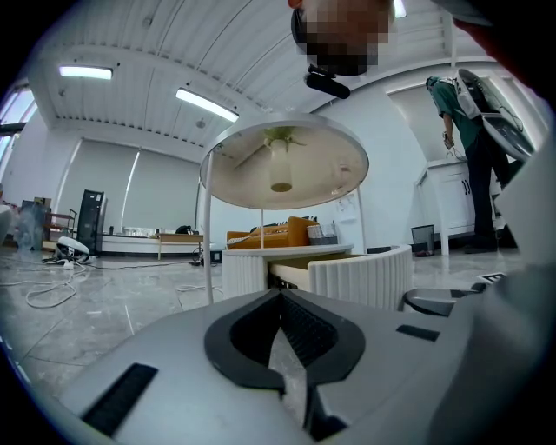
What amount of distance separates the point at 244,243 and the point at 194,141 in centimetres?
301.2

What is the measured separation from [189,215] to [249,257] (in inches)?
134.15

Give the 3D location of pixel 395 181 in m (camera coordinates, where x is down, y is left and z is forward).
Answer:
(-0.542, -1.449, 1.266)

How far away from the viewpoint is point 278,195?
0.548 meters

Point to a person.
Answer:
(468, 148)

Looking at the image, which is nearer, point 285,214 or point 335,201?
point 335,201

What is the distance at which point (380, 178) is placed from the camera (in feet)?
4.585

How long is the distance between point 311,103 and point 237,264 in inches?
117.59

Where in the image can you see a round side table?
[283,165]

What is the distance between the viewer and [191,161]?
9.516 feet

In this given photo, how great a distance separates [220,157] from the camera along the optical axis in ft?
0.905

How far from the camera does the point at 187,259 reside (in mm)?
2189

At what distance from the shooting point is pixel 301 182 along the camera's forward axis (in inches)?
17.71

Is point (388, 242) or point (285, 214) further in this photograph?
point (285, 214)

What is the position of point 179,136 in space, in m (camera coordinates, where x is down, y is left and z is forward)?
(-2.181, 2.434, 2.394)

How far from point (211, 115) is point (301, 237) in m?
2.996

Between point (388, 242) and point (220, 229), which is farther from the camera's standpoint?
point (220, 229)

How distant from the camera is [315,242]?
1375 millimetres

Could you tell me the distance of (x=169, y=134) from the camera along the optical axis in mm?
2249
